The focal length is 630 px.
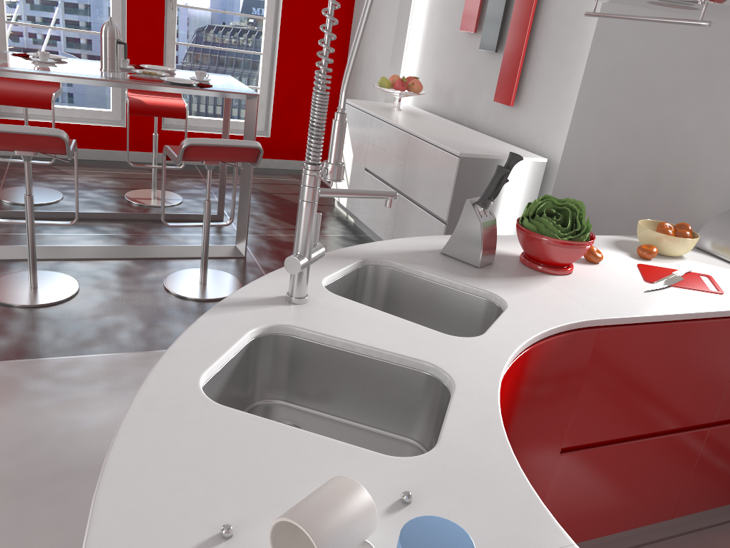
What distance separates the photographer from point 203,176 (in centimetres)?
556

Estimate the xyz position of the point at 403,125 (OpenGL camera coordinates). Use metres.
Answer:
(0.25, 0.97, -4.12)

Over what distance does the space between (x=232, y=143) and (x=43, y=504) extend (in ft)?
5.77

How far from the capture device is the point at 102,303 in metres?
3.12

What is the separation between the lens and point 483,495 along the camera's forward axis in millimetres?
902

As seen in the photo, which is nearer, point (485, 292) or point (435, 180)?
point (485, 292)

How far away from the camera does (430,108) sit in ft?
16.7

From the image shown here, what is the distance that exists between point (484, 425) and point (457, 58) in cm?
412

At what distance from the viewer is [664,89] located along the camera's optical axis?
2.81 metres

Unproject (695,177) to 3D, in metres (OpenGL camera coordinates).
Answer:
(1.40, 0.41, -2.68)

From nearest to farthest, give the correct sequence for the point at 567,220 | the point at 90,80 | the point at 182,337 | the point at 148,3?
1. the point at 182,337
2. the point at 567,220
3. the point at 90,80
4. the point at 148,3

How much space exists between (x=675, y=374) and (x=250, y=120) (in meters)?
2.70

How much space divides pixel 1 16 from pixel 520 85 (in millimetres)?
4052

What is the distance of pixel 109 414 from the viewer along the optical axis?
7.68 ft

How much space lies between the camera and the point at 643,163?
9.60 ft

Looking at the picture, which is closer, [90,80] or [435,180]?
[90,80]

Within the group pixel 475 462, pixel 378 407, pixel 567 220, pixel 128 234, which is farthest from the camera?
pixel 128 234

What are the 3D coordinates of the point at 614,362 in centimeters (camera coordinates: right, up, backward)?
(66, -23, -166)

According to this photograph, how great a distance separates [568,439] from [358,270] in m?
0.73

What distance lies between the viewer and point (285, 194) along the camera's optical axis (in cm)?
542

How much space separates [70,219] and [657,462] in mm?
3686

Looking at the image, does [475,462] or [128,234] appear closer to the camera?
[475,462]

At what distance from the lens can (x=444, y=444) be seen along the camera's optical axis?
100 cm
